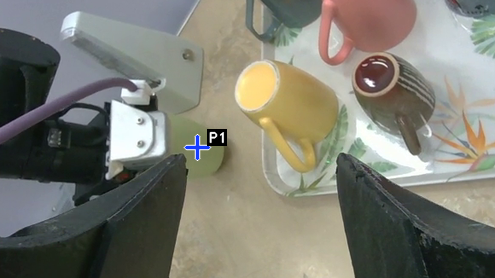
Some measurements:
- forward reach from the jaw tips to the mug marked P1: 19.1cm
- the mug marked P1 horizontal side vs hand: Left
